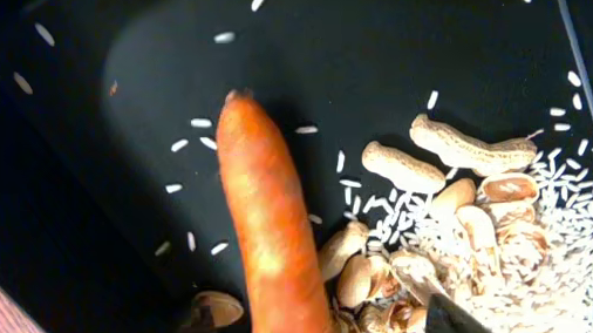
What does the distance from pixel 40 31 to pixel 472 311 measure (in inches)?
6.94

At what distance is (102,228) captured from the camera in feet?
0.42

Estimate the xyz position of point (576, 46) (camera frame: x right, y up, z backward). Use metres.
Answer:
(0.096, 0.041, -0.125)

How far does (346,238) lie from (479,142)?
5.8 centimetres

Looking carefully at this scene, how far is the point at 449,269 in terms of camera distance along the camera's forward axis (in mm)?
138

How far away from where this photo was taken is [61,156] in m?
0.12

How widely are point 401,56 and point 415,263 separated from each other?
0.07 m

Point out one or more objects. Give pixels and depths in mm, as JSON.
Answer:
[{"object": "carrot", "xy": [270, 216], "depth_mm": 109}]

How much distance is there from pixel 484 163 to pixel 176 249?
4.43 inches

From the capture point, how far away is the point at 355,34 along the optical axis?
0.12m

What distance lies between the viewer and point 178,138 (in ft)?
0.41

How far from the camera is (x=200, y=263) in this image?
137 mm

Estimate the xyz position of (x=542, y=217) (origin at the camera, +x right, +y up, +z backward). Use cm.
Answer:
(9.5, -2.0, -13.9)

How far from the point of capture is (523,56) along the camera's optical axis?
0.410ft

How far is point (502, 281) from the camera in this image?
0.14 m
